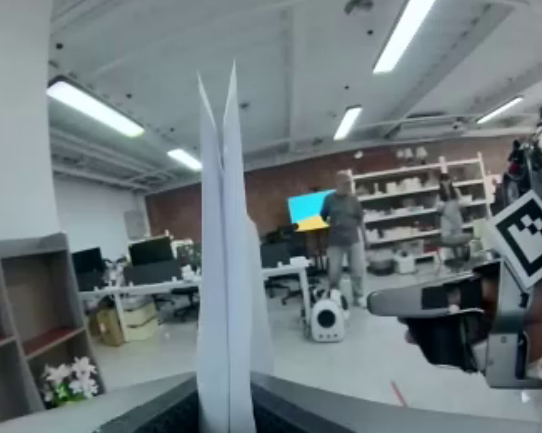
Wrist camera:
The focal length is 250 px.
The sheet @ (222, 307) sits 0.08 meters from the camera.
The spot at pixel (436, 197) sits 5.10 meters from the camera.
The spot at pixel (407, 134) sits 5.26 meters from the camera.
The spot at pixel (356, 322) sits 2.69 meters from the camera.
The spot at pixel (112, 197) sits 4.67 meters from the camera.
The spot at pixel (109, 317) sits 2.59 meters from the camera.
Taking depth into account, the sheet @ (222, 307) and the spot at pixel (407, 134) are 6.23 meters apart.
